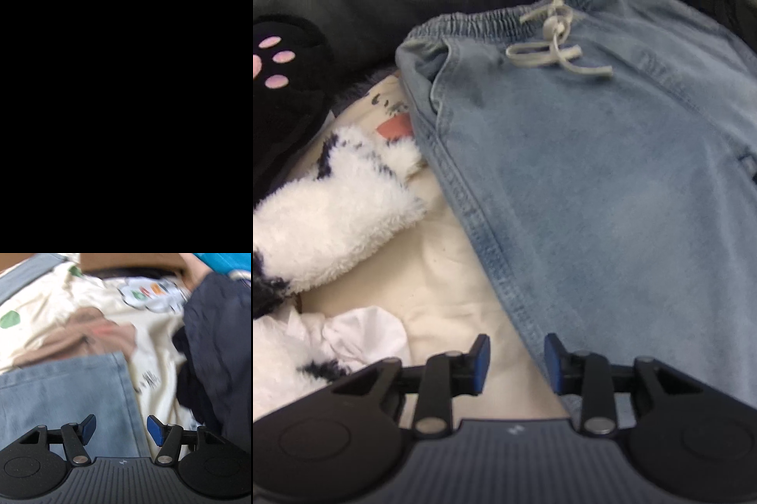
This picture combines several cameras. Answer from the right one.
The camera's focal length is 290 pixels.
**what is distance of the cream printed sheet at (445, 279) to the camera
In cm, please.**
Roughly 20.8 cm

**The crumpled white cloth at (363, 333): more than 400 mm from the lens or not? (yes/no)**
No

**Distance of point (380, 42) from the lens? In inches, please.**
Roughly 9.4 in

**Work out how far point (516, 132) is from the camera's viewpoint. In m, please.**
Roughly 0.229 m

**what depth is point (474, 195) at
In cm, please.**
Roughly 19.4 cm

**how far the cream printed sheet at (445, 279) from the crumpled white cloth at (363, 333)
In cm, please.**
Roughly 7.3 cm

